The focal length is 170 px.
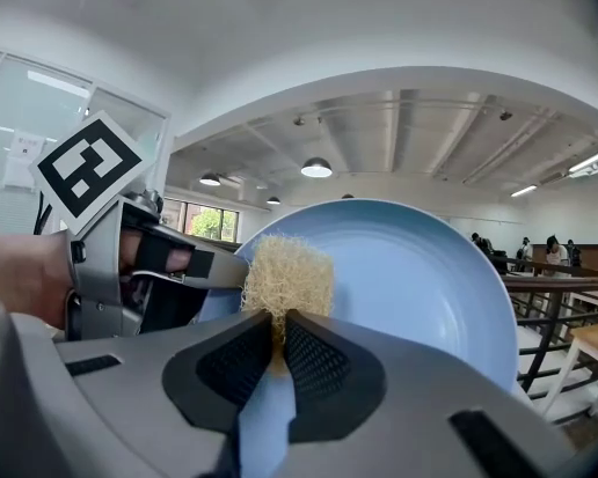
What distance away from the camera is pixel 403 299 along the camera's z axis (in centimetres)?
15.1

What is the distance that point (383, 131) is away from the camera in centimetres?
360.7

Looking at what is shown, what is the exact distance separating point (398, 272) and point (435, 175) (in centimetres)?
701.9

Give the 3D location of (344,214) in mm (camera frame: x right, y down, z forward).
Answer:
(49, -25, 182)

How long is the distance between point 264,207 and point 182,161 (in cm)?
346.9

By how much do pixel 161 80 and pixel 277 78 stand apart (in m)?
1.631

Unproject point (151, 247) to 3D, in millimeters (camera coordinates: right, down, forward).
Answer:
(-97, 7, 93)

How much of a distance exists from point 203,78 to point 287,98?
1.707m

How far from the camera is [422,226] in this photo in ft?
0.504

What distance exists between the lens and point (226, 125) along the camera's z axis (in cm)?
149.1

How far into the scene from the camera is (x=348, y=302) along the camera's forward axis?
169 mm

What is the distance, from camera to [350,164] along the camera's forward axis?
215.51 inches

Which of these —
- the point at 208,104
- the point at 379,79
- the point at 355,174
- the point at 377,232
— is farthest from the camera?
the point at 355,174

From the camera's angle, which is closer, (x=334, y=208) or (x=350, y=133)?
(x=334, y=208)

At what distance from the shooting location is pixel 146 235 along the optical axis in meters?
0.090

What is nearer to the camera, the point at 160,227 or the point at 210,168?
the point at 160,227

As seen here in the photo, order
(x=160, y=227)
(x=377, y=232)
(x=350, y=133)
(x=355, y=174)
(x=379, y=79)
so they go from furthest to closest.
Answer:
(x=355, y=174) > (x=350, y=133) > (x=379, y=79) > (x=377, y=232) > (x=160, y=227)

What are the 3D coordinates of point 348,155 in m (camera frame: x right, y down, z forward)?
(1.528, -2.502, 4.905)

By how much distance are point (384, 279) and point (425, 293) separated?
42mm

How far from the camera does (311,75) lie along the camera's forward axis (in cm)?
96.0

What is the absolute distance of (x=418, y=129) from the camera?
3245 millimetres

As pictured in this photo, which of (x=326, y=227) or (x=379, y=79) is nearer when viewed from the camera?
(x=326, y=227)

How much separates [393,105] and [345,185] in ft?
12.232
